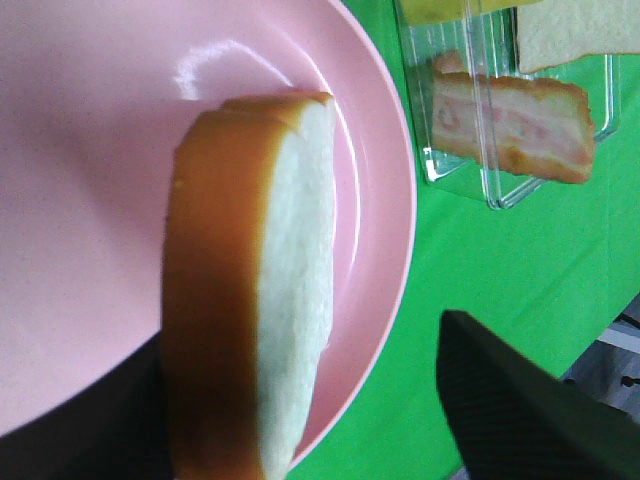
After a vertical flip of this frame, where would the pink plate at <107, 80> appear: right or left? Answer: left
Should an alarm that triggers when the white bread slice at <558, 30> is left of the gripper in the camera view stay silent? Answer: yes
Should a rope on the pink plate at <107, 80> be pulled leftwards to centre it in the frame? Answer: no
